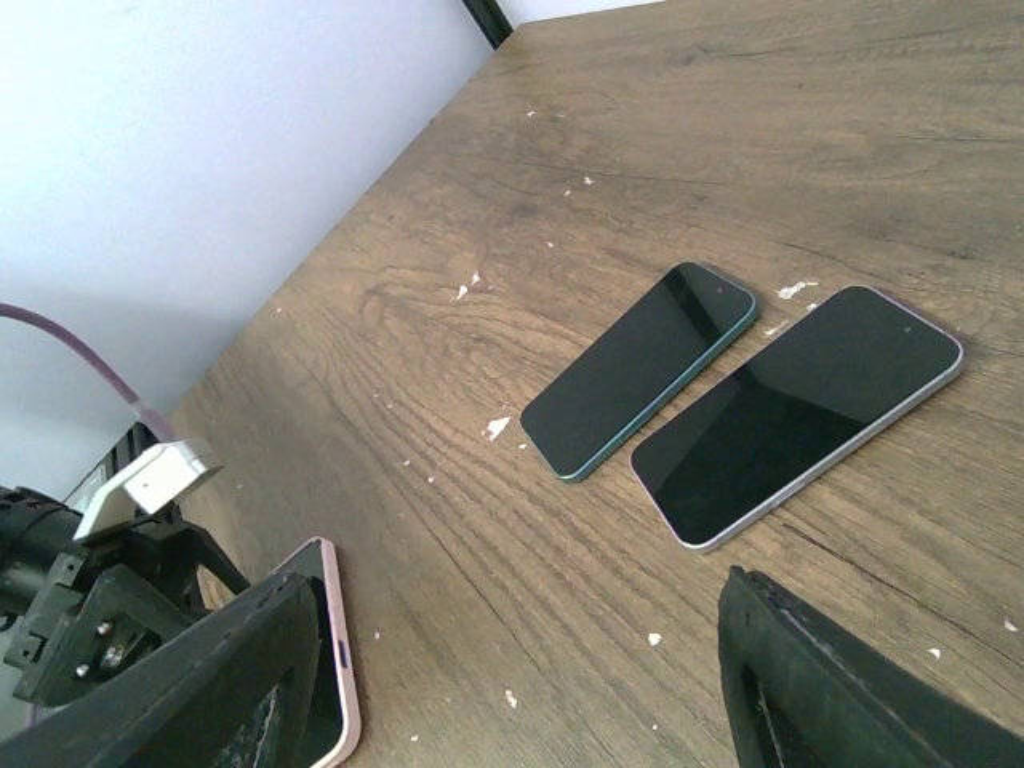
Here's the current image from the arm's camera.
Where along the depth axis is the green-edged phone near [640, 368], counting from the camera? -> Around 36.0 centimeters
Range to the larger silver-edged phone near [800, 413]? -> Around 28.8 centimeters
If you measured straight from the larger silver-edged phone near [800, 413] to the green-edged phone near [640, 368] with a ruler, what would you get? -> Around 9.6 centimeters
